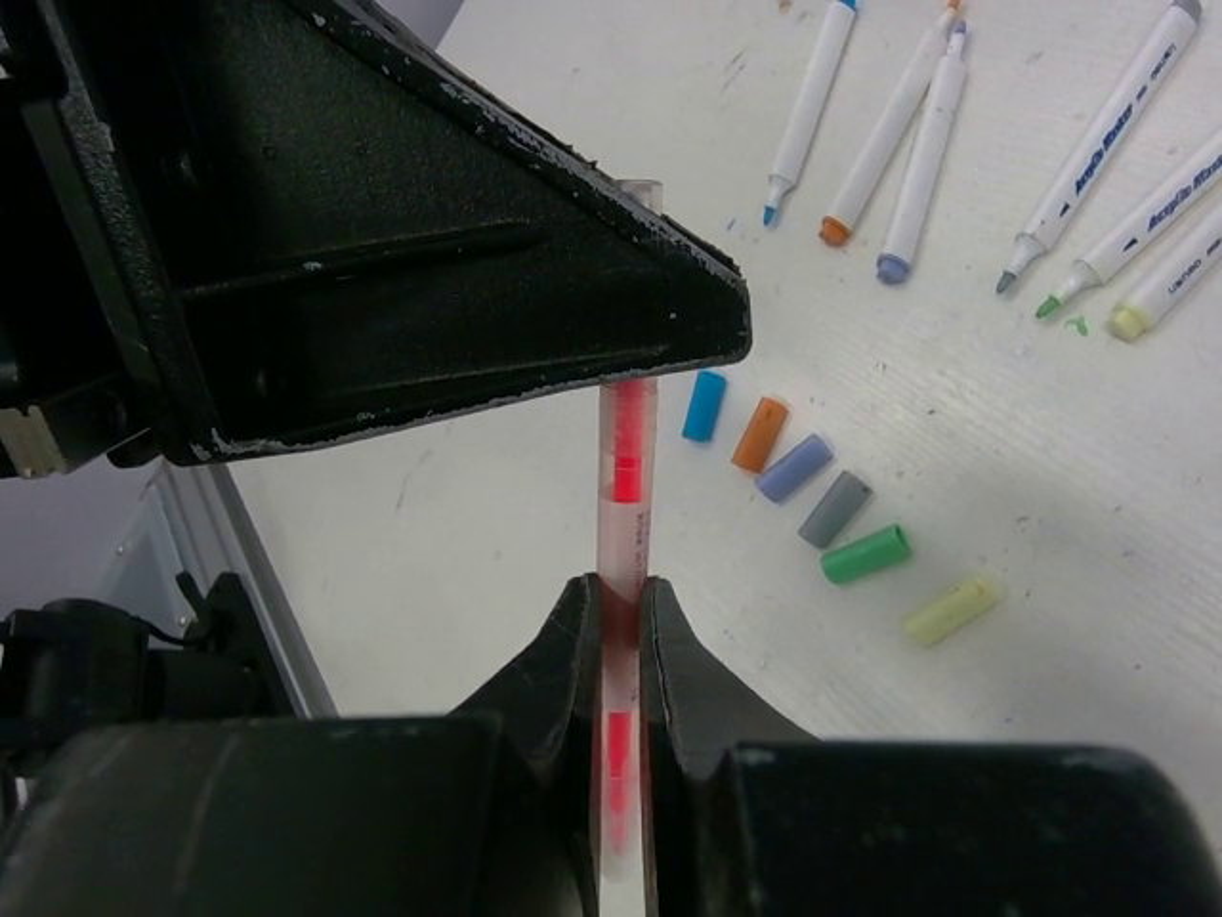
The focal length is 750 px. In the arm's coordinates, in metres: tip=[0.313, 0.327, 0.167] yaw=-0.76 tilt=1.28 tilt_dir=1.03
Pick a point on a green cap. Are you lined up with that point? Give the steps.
Green cap: pixel (884, 549)
Spot straight below the gripper: (881, 634)
Offset right in the image ≈ 0.008 m
Offset up in the image ≈ 0.028 m
Image right, in the arm's axes = (cos(yaw), sin(yaw)) = (cos(-0.76), sin(-0.76)) = (0.725, -0.689)
Image up, in the arm's axes = (-sin(yaw), cos(yaw)) = (0.689, 0.725)
Move = offset right · image right + offset up · image up = 0.008 · (0.725, -0.689) + 0.028 · (0.689, 0.725) = (0.025, 0.015) m
Goal = tip + move = (0.313, 0.327) + (0.025, 0.015) = (0.338, 0.342) m
Distance to move = √(0.025² + 0.015²) = 0.029 m
Lined up (within 0.02 m)? 0.029 ≥ 0.02, so no
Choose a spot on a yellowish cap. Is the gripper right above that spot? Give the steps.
Yellowish cap: pixel (1131, 323)
Spot straight below the gripper: (881, 634)
Offset right in the image ≈ 0.094 m
Offset up in the image ≈ 0.090 m
Image right, in the arm's axes = (cos(yaw), sin(yaw)) = (cos(-0.76), sin(-0.76)) = (0.725, -0.689)
Image up, in the arm's axes = (-sin(yaw), cos(yaw)) = (0.689, 0.725)
Move = offset right · image right + offset up · image up = 0.094 · (0.725, -0.689) + 0.090 · (0.689, 0.725) = (0.130, 0.000) m
Goal = tip + move = (0.313, 0.327) + (0.130, 0.000) = (0.443, 0.327) m
Distance to move = √(0.130² + 0.000²) = 0.130 m
Lined up (within 0.02 m)? 0.130 ≥ 0.02, so no
